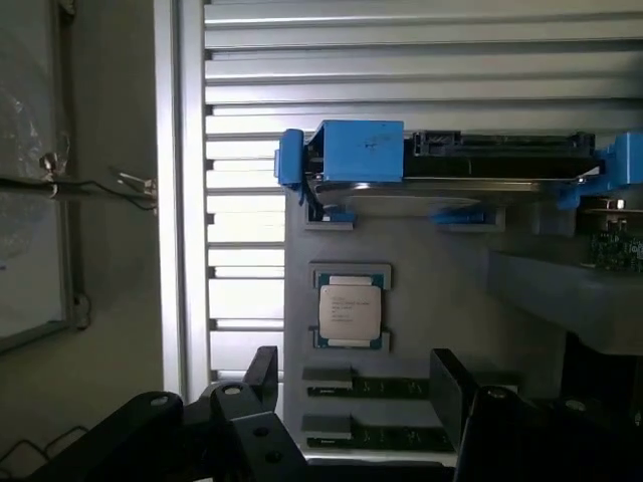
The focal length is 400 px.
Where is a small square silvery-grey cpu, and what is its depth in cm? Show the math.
Pixel: (349, 308)
Edge pixels: (320, 312), (380, 313)
Size in pixels = √((380 − 320)² + (313 − 312)²) = 60 px
Actual size ≈ 4.1 cm
Depth = focal length × actual size ÷ size in pixels = 400 × 4.1 ÷ 60 = 27.3 cm
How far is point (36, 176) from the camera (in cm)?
97.6
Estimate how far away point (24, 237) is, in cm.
100.1
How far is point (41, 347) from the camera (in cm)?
115.8
